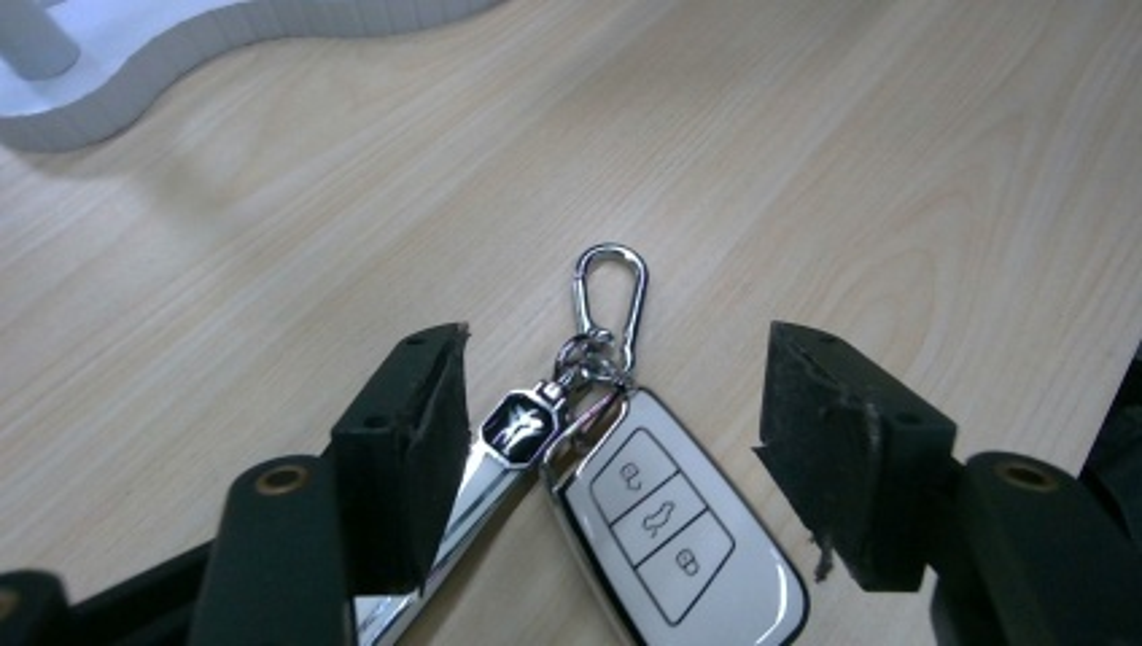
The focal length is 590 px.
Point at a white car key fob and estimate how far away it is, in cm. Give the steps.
Location: (682, 561)
Endpoints: (599, 594), (737, 496)
Size in the image = sqrt((737 - 599)^2 + (594 - 496)^2) = 169 px
Actual size ≈ 3.8 cm
Distance = focal length * actual size / size in the image = 590 * 3.8 / 169 = 13.3 cm
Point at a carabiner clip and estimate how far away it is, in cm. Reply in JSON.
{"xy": [607, 251], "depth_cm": 17.9}
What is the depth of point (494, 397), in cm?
16.0
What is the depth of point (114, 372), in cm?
16.0
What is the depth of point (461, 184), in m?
0.19
